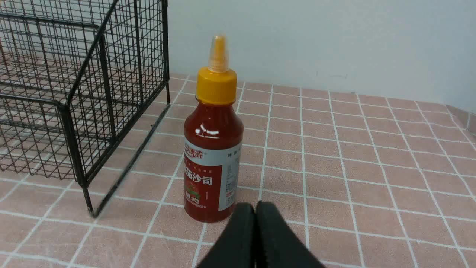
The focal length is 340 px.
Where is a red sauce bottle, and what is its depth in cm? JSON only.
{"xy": [213, 148], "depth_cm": 27.1}
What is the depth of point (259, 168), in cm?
40.7
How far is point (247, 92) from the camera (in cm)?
58.0
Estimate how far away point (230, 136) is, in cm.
27.2
